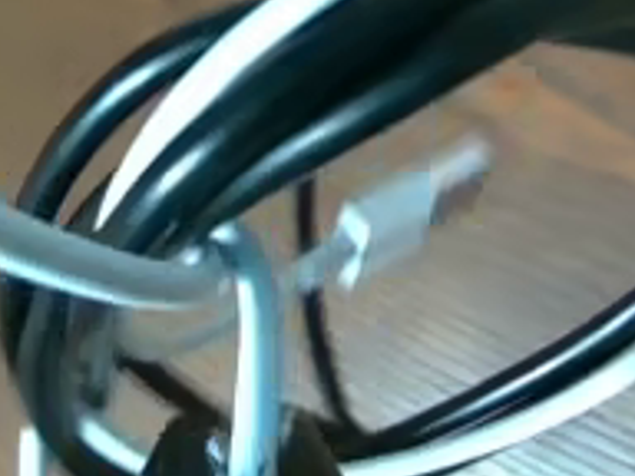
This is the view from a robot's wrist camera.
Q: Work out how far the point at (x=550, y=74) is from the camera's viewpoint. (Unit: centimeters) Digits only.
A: 27.6
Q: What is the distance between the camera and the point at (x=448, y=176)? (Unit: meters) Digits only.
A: 0.277
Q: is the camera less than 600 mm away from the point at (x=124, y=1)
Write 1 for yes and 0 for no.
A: 1
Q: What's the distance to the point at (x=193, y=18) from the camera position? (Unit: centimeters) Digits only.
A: 32.8
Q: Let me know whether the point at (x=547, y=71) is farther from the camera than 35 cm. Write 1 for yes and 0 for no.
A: 0
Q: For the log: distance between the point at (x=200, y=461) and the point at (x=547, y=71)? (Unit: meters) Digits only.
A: 0.210
